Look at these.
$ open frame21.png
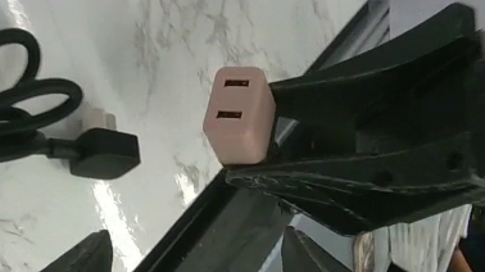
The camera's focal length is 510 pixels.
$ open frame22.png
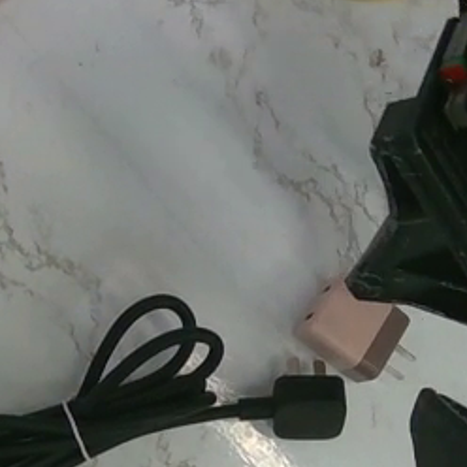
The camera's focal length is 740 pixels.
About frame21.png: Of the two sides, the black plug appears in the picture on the left.
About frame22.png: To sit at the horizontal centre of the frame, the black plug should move left.
